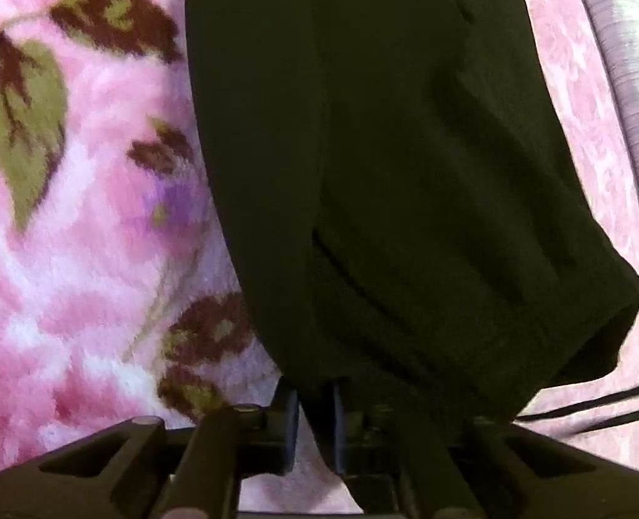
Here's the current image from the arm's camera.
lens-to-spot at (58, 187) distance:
0.141 metres
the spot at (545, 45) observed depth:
0.511 metres
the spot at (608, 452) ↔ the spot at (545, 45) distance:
0.549 metres
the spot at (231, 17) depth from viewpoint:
0.175 metres
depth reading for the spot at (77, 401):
0.137 metres
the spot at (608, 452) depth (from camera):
0.504 metres
